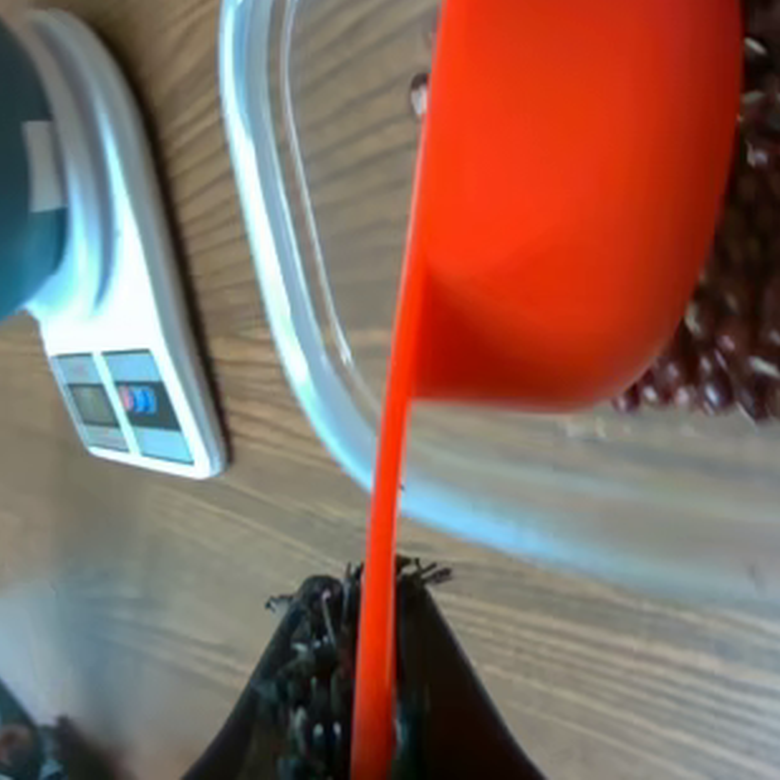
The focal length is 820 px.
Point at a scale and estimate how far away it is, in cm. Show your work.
Position in the image: (107, 304)
Opposite edges: (32, 14), (149, 469)
Size in pixels = √((149 − 32)² + (469 − 14)²) = 470 px
True size ≈ 21.0 cm
Distance from the camera = focal length × true size / size in pixels = 820 × 21.0 / 470 = 36.6 cm
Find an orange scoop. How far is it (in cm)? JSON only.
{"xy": [584, 74], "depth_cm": 9.4}
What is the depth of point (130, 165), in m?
0.333
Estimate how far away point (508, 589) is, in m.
0.241
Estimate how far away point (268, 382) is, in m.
0.321
